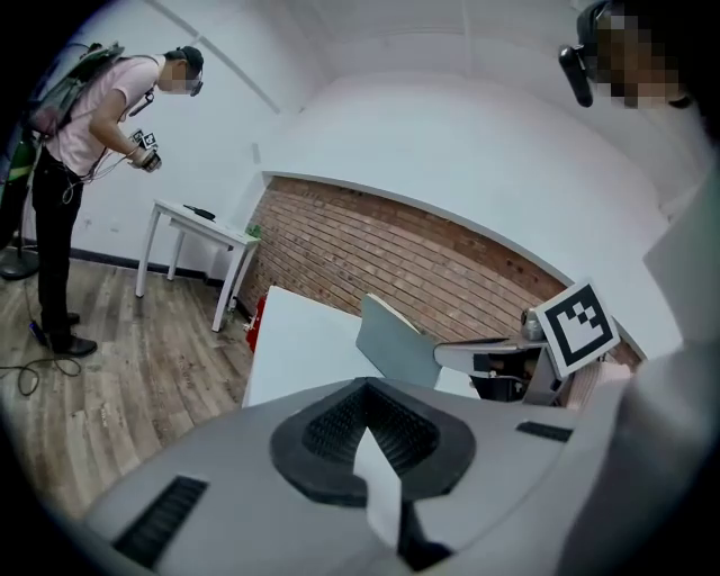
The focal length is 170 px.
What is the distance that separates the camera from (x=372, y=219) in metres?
1.100

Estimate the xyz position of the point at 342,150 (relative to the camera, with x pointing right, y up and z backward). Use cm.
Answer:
(-15.6, 108.8, -110.3)

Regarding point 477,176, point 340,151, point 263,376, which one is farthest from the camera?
point 340,151

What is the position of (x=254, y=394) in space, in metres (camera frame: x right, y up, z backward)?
(-0.122, -0.119, -0.155)

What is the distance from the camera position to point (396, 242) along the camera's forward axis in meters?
1.026

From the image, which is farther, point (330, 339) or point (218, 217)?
point (218, 217)

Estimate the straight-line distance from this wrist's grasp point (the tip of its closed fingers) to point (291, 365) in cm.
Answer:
18.7

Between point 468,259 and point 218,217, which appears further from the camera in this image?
point 218,217

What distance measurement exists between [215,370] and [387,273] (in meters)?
1.260

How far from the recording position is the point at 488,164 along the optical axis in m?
0.725

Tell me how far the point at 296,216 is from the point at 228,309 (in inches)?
41.23

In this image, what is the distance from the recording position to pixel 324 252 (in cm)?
120.7

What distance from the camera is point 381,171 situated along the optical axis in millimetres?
961

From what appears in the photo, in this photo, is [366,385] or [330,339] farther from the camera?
[330,339]

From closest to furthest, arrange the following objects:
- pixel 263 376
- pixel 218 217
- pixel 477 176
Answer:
pixel 263 376 → pixel 477 176 → pixel 218 217

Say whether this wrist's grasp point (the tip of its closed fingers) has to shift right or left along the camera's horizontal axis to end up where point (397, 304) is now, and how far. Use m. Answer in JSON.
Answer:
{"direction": "right", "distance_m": 0.198}

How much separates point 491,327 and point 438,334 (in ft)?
0.976

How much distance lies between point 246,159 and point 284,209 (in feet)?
2.619

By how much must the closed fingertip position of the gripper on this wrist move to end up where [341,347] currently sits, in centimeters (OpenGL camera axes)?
(-5.7, -8.1, -26.9)

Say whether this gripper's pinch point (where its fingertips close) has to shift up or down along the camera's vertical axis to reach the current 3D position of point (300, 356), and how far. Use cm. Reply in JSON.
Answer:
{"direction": "down", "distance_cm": 6.3}

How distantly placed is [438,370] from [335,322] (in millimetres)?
359

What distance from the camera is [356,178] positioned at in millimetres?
1024

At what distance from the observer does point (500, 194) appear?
0.701 metres

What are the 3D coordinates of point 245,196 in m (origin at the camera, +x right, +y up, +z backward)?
(-1.281, 1.022, -1.510)

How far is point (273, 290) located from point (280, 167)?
157.5 cm

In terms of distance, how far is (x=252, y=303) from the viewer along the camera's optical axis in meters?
1.455

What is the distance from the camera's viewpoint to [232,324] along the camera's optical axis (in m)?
1.312
